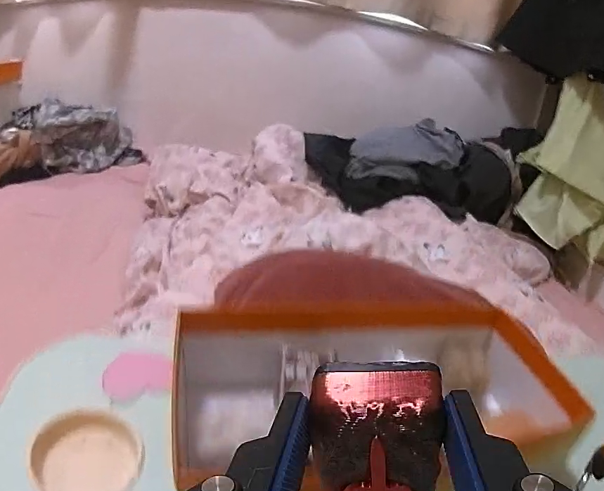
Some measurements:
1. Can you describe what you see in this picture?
A gripper holds a shiny red object in front of an open orange-edged box on a pale table, with a bed covered in pink bedding and piled clothes behind it.
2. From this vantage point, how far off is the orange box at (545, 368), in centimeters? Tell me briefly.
Maybe 23.9 centimetres.
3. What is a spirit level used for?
A spirit level is used to check whether a surface is perfectly horizontal or vertical.
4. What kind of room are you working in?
A bedroom
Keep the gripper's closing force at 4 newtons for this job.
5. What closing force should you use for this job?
The closing force should be 4 newtons.
